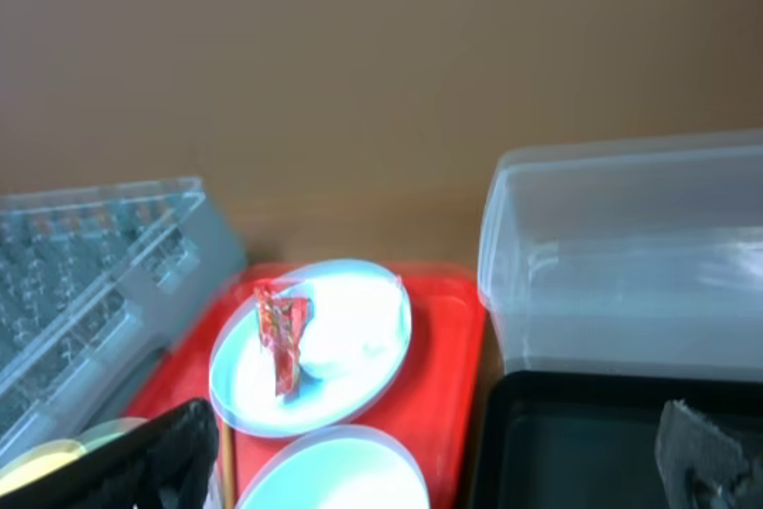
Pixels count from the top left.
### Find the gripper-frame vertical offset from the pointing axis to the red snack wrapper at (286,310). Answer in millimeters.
The up/down move of the end effector in its own frame that lines it up with the red snack wrapper at (286,310) is 167 millimeters down.

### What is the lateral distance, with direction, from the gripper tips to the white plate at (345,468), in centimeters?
It comes to 5.9 centimeters to the left.

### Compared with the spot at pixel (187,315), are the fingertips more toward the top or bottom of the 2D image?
The fingertips are closer to the bottom edge than the spot at pixel (187,315).

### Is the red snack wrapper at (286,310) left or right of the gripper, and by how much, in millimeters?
Just about 151 millimeters to the left.

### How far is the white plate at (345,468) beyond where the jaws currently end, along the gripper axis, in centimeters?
Roughly 13.5 centimeters.

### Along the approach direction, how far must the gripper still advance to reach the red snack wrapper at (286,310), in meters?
The red snack wrapper at (286,310) is 0.315 meters ahead.

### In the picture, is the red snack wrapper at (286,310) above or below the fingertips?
The red snack wrapper at (286,310) appears above the fingertips in the picture.

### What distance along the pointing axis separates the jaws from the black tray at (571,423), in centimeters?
Looks like 17.1 centimeters.

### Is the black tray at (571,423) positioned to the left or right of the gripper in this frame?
Should be right.

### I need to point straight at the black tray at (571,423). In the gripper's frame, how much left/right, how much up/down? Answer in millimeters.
The alignment correction needed for the black tray at (571,423) in gripper coordinates is 93 millimeters to the right and 170 millimeters down.

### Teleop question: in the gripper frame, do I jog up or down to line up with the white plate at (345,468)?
For pointing at the white plate at (345,468), the required vertical shift in the end effector's frame is down.

